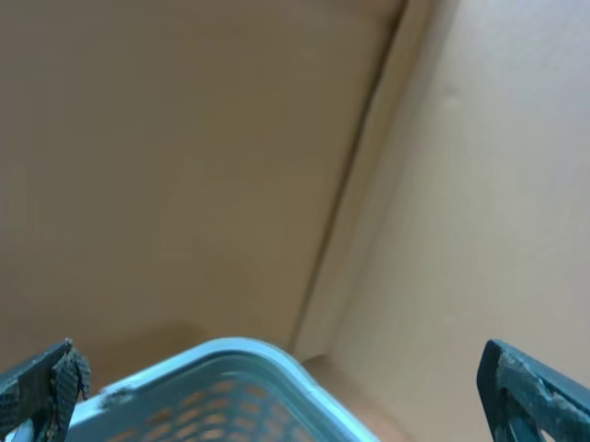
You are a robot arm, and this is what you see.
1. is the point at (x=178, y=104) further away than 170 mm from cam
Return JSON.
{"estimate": true}
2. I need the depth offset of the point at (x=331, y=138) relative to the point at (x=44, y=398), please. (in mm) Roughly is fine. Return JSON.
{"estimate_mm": 508}
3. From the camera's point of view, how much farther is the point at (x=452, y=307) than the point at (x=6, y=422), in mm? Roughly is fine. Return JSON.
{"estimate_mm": 580}
